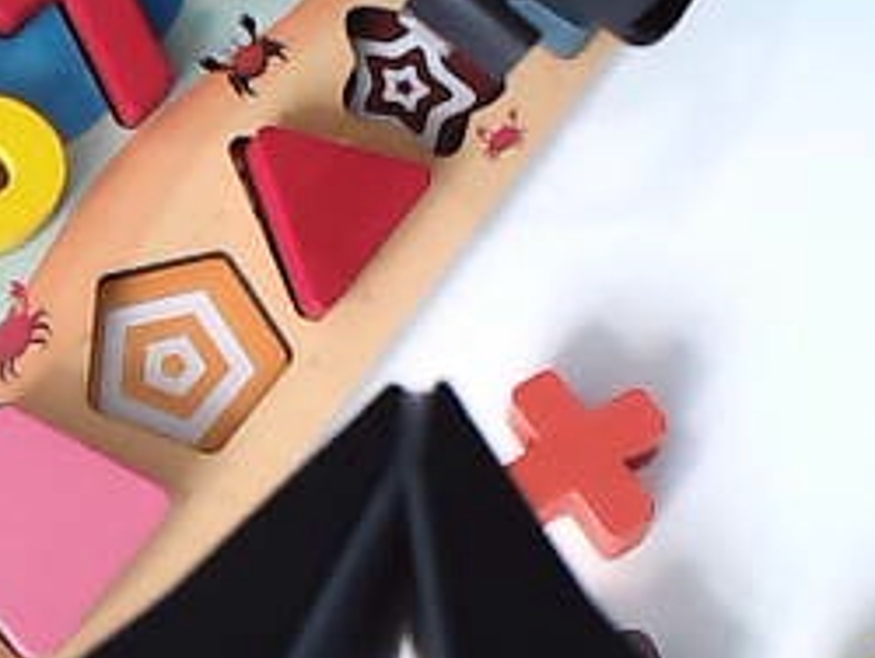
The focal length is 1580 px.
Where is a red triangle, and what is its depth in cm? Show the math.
Location: (337, 201)
Opposite edges: (247, 146), (375, 249)
Span in pixels = √((375 − 247)² + (249 − 146)²) = 164 px
True span ≈ 3.2 cm
Distance from the camera = focal length × true span / span in pixels = 1580 × 3.2 / 164 = 30.8 cm
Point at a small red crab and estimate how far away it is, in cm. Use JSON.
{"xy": [26, 323], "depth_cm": 29.3}
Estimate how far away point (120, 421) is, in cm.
29.2
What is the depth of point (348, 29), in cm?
33.7
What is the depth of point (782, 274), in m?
0.334
